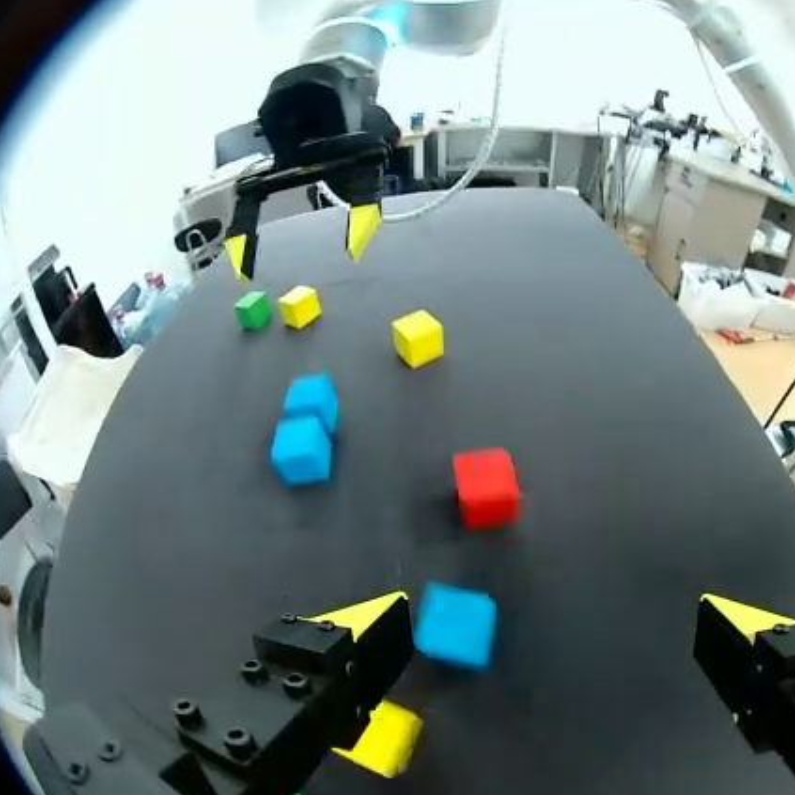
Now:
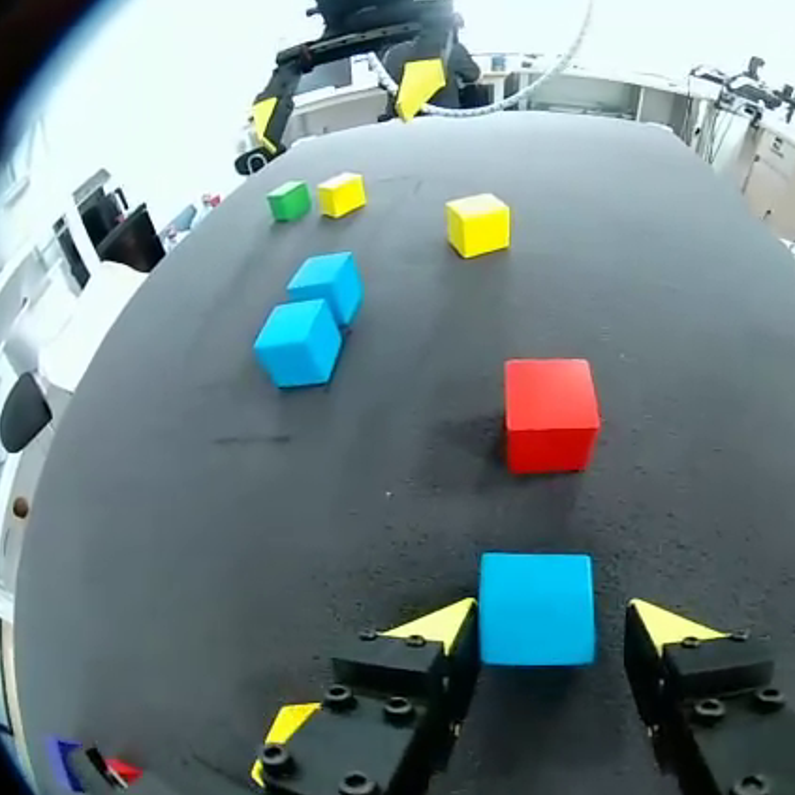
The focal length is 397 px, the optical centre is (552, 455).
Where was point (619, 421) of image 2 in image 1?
[536, 485]
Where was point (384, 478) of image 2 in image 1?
[384, 543]
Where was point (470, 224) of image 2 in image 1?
[413, 342]
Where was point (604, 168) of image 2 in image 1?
[515, 255]
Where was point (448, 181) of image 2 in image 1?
[388, 287]
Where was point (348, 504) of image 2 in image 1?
[362, 564]
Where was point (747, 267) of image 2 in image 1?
[636, 335]
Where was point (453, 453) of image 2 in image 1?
[428, 521]
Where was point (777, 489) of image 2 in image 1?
[657, 513]
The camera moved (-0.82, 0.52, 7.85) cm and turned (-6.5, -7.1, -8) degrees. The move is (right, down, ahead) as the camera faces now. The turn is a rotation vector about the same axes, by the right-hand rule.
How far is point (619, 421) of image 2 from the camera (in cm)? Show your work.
Match in image 1: (536, 485)
Lens distortion: small
Without the rotation = (536, 485) rotated by (6.5, 7.1, 8) degrees = (584, 441)
Disparity in x = 584 - 619 = -35 px
Pixels from centre = 584 - 552 = 32 px
Depth = (focal length · move right - pixels from centre · move ahead) / disparity = (397 · (-0.82) - 32 · 7.85) / (-35) = (-325.54 - 251.2) / (-35) = -576.74 / (-35) = 16.5 cm
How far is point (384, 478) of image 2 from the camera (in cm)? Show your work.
Match in image 1: (384, 543)
Lens distortion: too large to triangulate
Depth ≈ 14.4 cm
